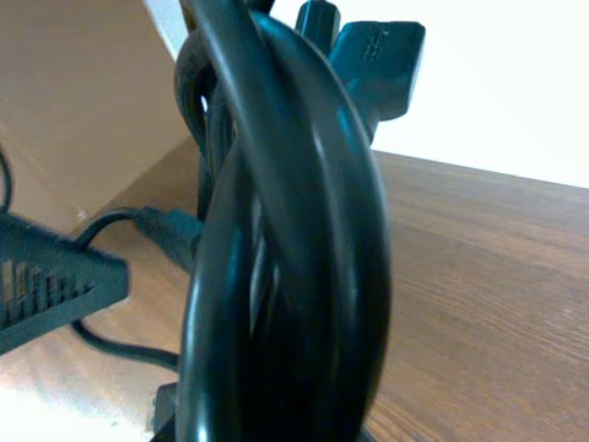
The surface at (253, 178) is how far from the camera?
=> Roughly 63 mm from the viewpoint.
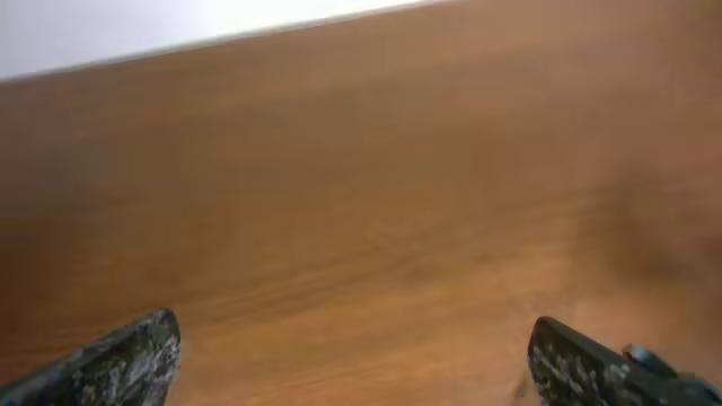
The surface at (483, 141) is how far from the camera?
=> Roughly 413 mm from the viewpoint.
